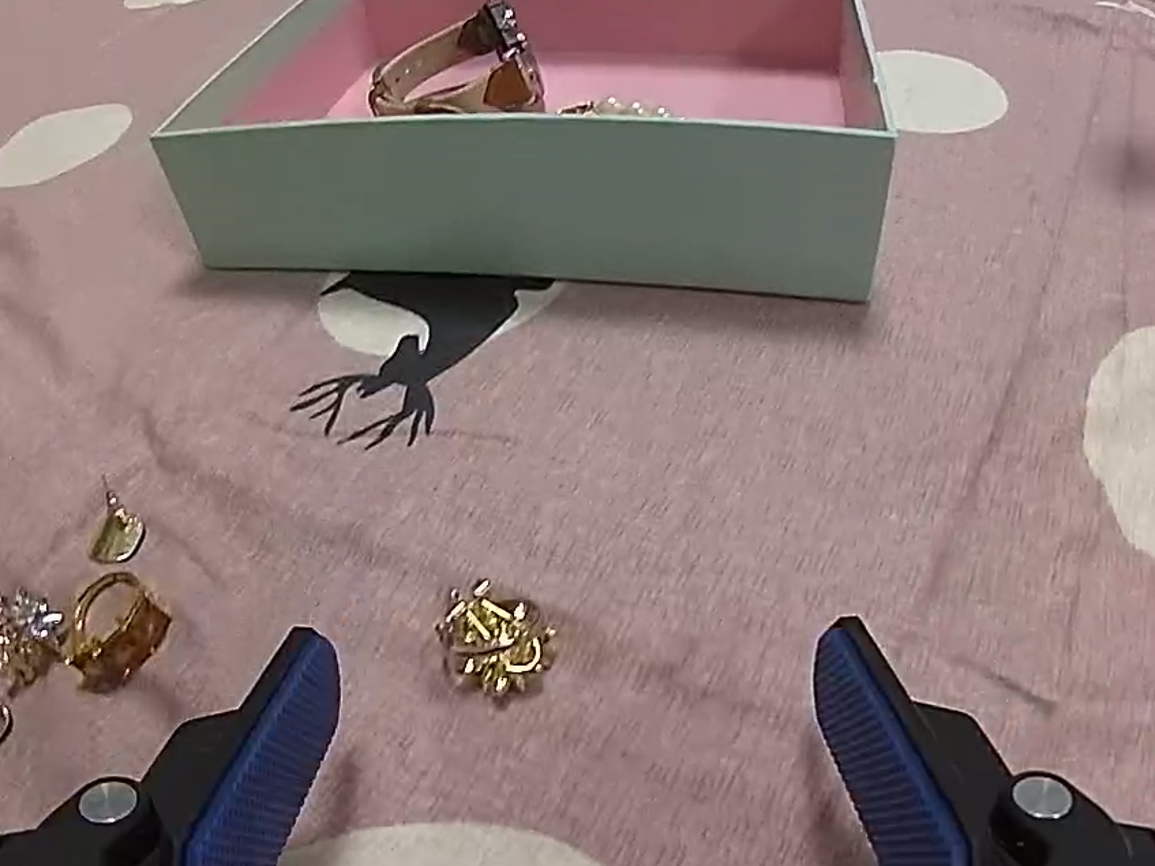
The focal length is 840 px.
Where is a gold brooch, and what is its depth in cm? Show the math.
Location: (495, 643)
Edge pixels: (473, 685), (514, 599)
Size in pixels = sqrt((514 - 473)^2 + (685 - 599)^2) = 95 px
Real size ≈ 1.7 cm
Depth = focal length * real size / size in pixels = 840 * 1.7 / 95 = 15.0 cm
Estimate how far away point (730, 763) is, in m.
0.126
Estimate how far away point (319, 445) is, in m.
0.184
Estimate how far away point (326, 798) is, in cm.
12.4
